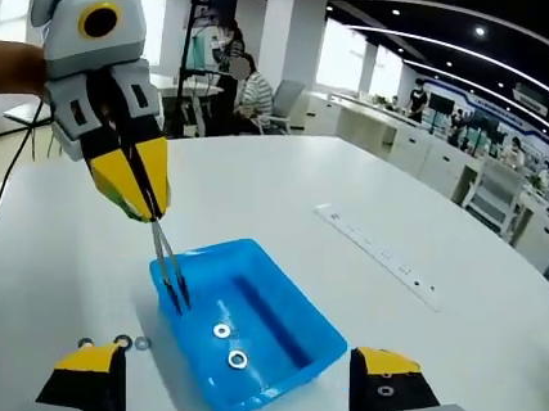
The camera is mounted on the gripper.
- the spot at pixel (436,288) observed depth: 15 inches
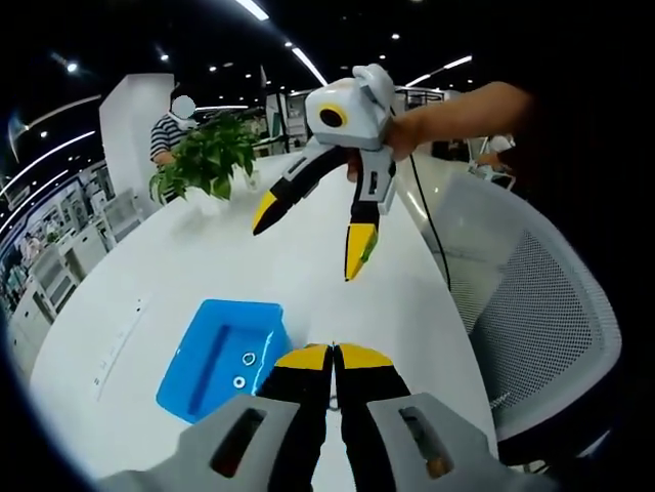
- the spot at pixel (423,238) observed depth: 17 inches
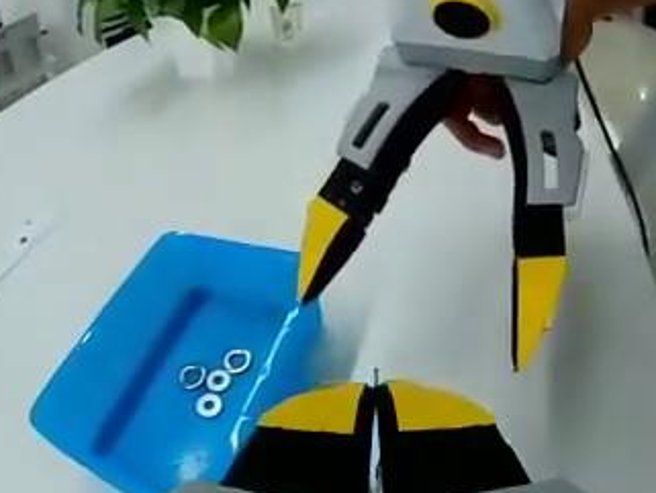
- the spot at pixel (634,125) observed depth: 14 inches
